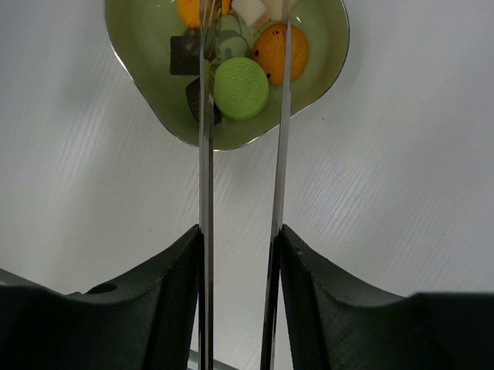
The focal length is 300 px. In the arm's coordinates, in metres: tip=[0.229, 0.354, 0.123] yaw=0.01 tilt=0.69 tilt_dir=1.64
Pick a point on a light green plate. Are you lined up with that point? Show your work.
Light green plate: at (141, 27)
Spot straight below the gripper: (246, 188)
Offset right in the picture: about -0.076 m
Offset up in the picture: about 0.120 m
Picture right, in the arm's axes = (cos(yaw), sin(yaw)) = (cos(0.01), sin(0.01)) = (1.000, 0.010)
Picture up, in the arm's axes = (-sin(yaw), cos(yaw)) = (-0.010, 1.000)
Move = offset right * picture right + offset up * picture up = -0.076 * (1.000, 0.010) + 0.120 * (-0.010, 1.000) = (-0.077, 0.119) m
New position = tip + move = (0.229, 0.354) + (-0.077, 0.119) = (0.152, 0.473) m
Distance to move = sqrt((-0.077)^2 + 0.119^2) = 0.142 m
Lined up (within 0.02 m)? 0.142 >= 0.02, so no
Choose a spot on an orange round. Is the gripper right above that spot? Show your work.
Orange round: at (268, 52)
Spot straight below the gripper: (246, 188)
Offset right in the picture: about 0.014 m
Offset up in the picture: about 0.104 m
Picture right, in the arm's axes = (cos(yaw), sin(yaw)) = (cos(0.01), sin(0.01)) = (1.000, 0.010)
Picture up, in the arm's axes = (-sin(yaw), cos(yaw)) = (-0.010, 1.000)
Move = offset right * picture right + offset up * picture up = 0.014 * (1.000, 0.010) + 0.104 * (-0.010, 1.000) = (0.013, 0.104) m
New position = tip + move = (0.229, 0.354) + (0.013, 0.104) = (0.242, 0.458) m
Distance to move = sqrt(0.013^2 + 0.104^2) = 0.105 m
Lined up (within 0.02 m)? 0.105 >= 0.02, so no
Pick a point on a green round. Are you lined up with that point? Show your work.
Green round: at (241, 80)
Spot straight below the gripper: (246, 188)
Offset right in the picture: about -0.004 m
Offset up in the picture: about 0.084 m
Picture right, in the arm's axes = (cos(yaw), sin(yaw)) = (cos(0.01), sin(0.01)) = (1.000, 0.010)
Picture up, in the arm's axes = (-sin(yaw), cos(yaw)) = (-0.010, 1.000)
Move = offset right * picture right + offset up * picture up = -0.004 * (1.000, 0.010) + 0.084 * (-0.010, 1.000) = (-0.005, 0.084) m
New position = tip + move = (0.229, 0.354) + (-0.005, 0.084) = (0.224, 0.438) m
Distance to move = sqrt((-0.005)^2 + 0.084^2) = 0.084 m
Lined up (within 0.02 m)? 0.084 >= 0.02, so no
